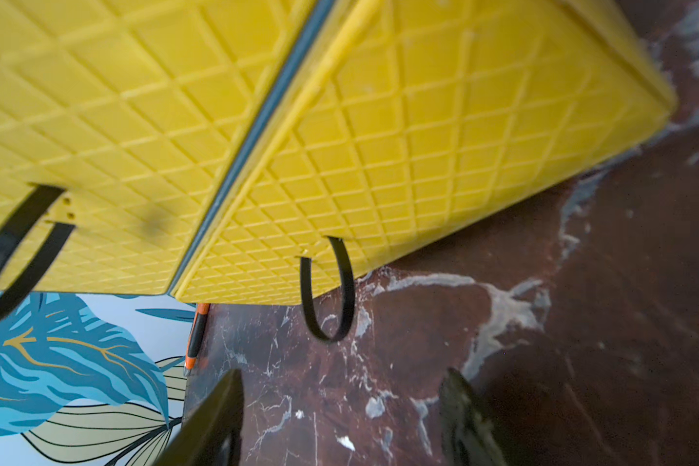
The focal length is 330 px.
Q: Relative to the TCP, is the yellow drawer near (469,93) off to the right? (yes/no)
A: yes
